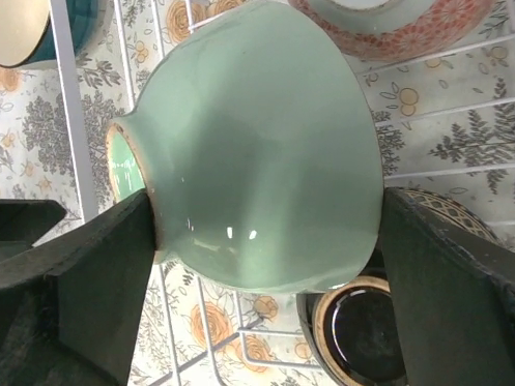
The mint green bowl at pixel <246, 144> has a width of 7.7 centimeters.
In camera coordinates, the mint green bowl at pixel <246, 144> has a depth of 12.9 centimeters.
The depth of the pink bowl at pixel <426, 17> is 19.1 centimeters.
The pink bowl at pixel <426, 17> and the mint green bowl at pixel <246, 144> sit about 11.1 centimeters from each other.
